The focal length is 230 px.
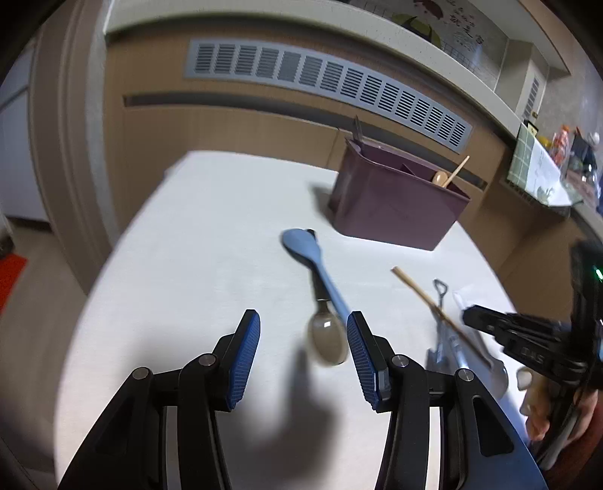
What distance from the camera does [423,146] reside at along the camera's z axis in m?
0.410

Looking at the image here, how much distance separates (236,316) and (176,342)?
0.053 m

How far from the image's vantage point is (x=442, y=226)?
293 mm

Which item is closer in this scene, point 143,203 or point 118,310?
point 118,310

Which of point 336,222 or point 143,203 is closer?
point 336,222

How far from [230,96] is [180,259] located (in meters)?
0.313

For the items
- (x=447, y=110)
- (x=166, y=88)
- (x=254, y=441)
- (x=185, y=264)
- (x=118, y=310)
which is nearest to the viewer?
(x=254, y=441)

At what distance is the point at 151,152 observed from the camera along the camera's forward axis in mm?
370

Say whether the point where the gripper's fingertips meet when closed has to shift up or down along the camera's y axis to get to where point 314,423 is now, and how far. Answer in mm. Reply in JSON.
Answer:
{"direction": "down", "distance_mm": 82}

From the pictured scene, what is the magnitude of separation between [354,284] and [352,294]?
0.62 inches

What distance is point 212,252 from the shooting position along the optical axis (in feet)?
0.718

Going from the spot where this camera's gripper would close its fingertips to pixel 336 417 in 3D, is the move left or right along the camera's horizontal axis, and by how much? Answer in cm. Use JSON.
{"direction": "right", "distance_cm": 2.5}

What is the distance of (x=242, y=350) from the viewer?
0.086 meters

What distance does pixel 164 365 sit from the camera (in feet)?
0.429

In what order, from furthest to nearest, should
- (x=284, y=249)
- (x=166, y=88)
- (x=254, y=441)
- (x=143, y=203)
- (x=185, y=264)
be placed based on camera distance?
1. (x=143, y=203)
2. (x=166, y=88)
3. (x=284, y=249)
4. (x=185, y=264)
5. (x=254, y=441)

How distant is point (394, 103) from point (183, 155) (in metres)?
0.424

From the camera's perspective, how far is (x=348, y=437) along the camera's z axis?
0.125m

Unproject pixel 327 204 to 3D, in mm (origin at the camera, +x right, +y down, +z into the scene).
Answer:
(37, -75, 340)

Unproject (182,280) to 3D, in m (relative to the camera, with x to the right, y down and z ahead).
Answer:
(-0.107, 0.023, 0.187)

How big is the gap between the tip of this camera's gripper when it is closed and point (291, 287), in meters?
0.084

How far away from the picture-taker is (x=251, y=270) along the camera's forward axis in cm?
21.6

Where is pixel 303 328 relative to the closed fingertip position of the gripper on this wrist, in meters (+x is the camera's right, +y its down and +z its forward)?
(0.001, 0.026, 0.055)

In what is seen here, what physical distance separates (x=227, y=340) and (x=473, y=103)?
59.0 cm

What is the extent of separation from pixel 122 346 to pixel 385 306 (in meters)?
0.243

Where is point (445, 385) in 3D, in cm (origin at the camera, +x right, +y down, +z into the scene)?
(5.3, 4.8, 6.3)

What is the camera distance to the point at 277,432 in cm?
12.0
